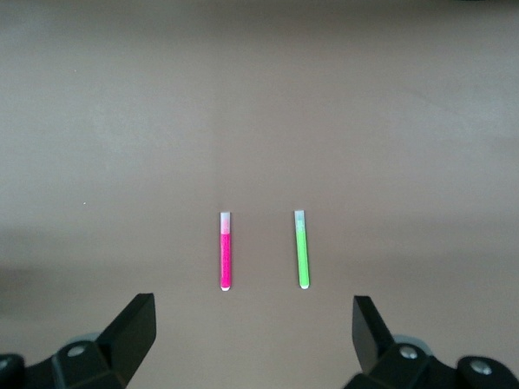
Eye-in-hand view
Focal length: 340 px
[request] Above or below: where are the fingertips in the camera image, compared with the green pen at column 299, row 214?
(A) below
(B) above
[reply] (A)
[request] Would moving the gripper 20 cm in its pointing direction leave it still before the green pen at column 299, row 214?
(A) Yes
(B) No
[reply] (A)
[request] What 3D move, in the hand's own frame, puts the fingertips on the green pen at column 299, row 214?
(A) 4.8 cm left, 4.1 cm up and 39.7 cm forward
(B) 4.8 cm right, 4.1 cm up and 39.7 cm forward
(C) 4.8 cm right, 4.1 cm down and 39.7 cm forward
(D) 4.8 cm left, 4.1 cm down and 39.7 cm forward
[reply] (C)
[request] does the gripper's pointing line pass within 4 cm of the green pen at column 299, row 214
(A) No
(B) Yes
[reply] (A)
